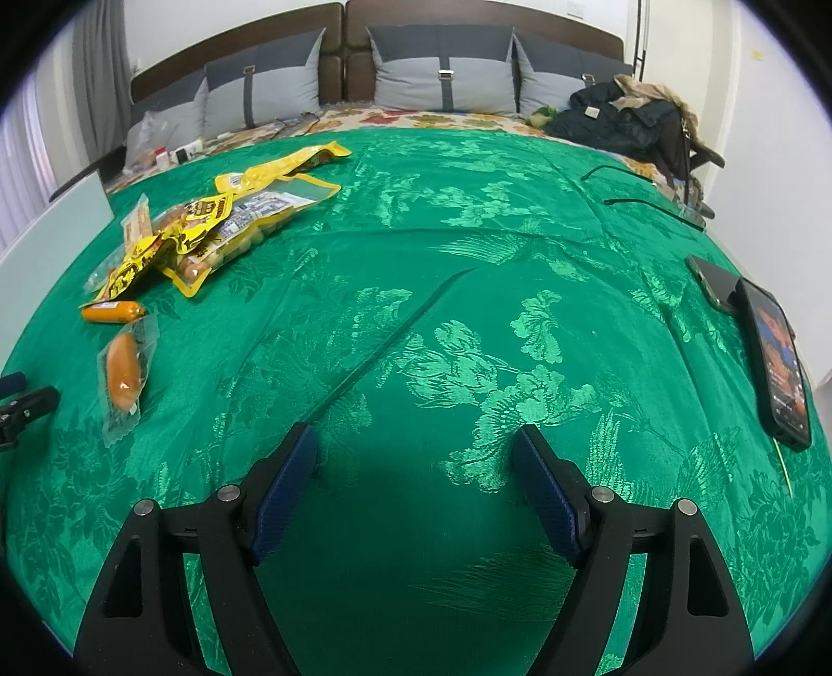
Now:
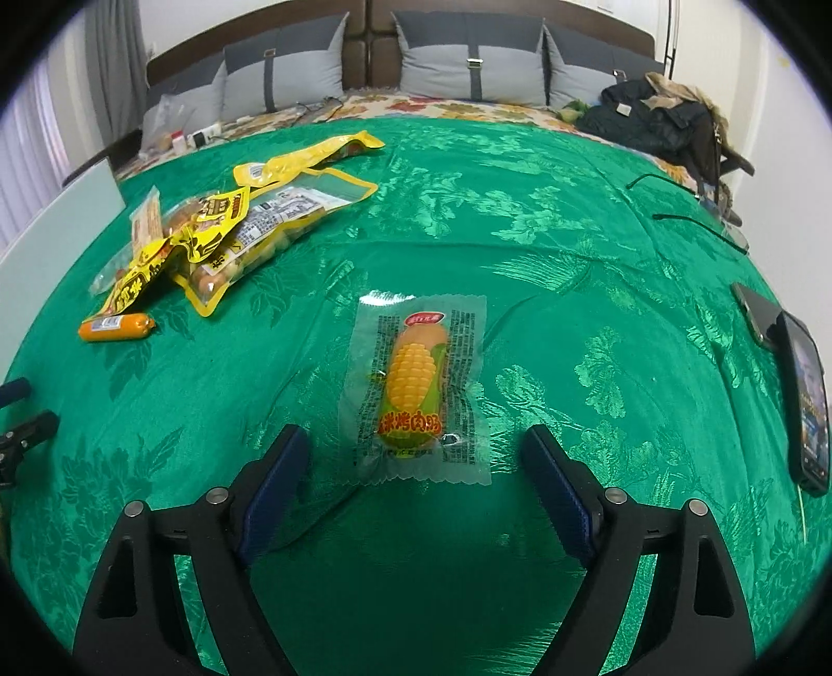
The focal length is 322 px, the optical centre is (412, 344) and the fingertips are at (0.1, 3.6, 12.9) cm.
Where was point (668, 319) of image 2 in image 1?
[612, 284]
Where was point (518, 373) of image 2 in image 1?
[456, 327]
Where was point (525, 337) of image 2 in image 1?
[464, 299]
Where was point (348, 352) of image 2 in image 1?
[309, 317]
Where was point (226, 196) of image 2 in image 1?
[213, 199]
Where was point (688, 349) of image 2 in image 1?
[633, 309]
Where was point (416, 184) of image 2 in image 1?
[377, 185]
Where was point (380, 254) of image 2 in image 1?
[341, 241]
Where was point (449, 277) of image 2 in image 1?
[399, 256]
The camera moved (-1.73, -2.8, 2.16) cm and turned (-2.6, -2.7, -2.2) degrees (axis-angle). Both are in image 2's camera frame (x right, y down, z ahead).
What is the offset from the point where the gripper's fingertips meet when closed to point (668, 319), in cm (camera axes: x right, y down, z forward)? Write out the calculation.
Same point in image 1: (612, 284)
Lens distortion: too large to triangulate
Depth ≈ 15.8 cm
Right of the camera ≈ 16.6 cm
Down from the camera ≈ -1.6 cm
Offset = (right, down, depth) − fingertips = (16.6, -1.6, 15.8) − (0.1, 3.6, 12.9) = (16.5, -5.2, 2.9) cm
Would the fingertips close on that exact spot? no
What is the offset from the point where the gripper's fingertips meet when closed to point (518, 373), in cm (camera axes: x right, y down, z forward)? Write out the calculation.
Same point in image 1: (456, 327)
Lens distortion: small
Without the rotation = (456, 327) rotated by (2.6, 2.7, 2.2) degrees = (473, 314)
Shift in y = 314 − 373 = -59 px
Pixels from centre = 314 − 344 = -30 px
Depth = (focal length × move down − pixels from centre × move ahead) ÷ shift = (322 × (-2.8) − (-30) × 2.16) ÷ (-59) = (-901.6 − (-64.8)) ÷ (-59) = -836.8 ÷ (-59) = 14.2 cm
Right of the camera ≈ 4.9 cm
Down from the camera ≈ 1.4 cm
Offset = (right, down, depth) − fingertips = (4.9, 1.4, 14.2) − (0.1, 3.6, 12.9) = (4.8, -2.2, 1.3) cm
Would the fingertips close on that exact spot? no
